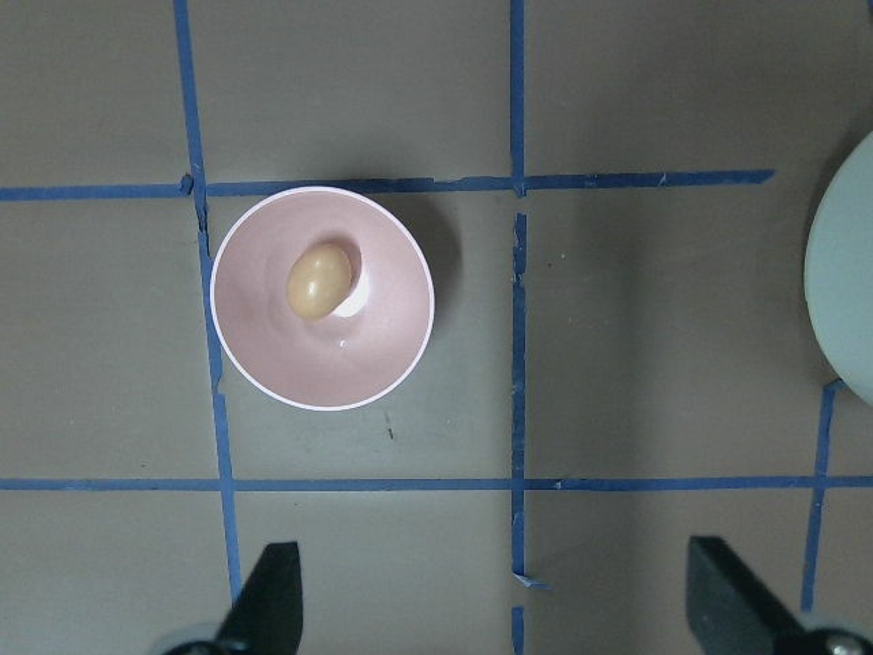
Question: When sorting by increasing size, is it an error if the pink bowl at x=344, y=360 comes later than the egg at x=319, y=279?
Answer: no

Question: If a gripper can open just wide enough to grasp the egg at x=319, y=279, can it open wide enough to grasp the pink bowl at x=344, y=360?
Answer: no

